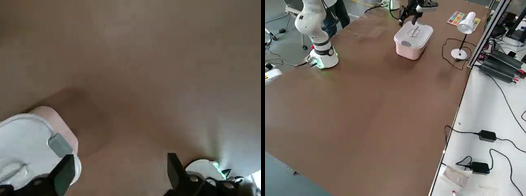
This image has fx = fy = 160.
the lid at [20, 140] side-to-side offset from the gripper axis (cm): left by 25.2
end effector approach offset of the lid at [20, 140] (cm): 20.5
